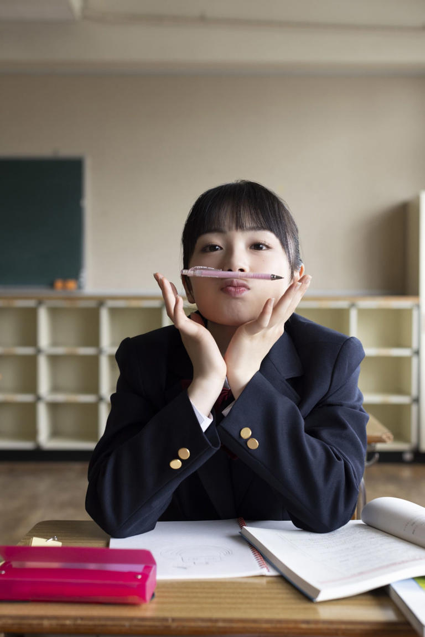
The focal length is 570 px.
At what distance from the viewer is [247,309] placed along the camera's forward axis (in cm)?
106

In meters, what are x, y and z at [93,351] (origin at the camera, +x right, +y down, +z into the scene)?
(-0.89, 0.25, 4.28)

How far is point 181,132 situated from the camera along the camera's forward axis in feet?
15.1

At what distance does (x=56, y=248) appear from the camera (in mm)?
4594

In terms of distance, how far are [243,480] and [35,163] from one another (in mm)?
4106

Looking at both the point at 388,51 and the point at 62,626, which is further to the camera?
the point at 388,51

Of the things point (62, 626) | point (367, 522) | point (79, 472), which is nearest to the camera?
point (62, 626)

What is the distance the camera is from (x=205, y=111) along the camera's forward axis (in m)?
4.61

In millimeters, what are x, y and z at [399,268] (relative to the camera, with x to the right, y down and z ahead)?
(1503, -403, 4625)

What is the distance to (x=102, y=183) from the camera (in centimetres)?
463

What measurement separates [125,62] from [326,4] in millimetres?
1506

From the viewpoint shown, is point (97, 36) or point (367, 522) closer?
point (367, 522)

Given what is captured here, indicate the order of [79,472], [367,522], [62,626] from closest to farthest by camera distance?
1. [62,626]
2. [367,522]
3. [79,472]

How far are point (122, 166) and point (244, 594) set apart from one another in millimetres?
4295

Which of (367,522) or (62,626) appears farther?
(367,522)

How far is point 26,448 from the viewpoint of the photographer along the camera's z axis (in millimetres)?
4320

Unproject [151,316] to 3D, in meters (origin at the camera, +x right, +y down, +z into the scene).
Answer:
(-0.49, -0.02, 4.58)

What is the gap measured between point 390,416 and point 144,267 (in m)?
2.30

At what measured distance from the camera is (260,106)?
461cm

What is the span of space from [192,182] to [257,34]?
118 cm

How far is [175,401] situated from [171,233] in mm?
3773

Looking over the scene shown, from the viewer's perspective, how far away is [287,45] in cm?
423

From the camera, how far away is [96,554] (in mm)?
722
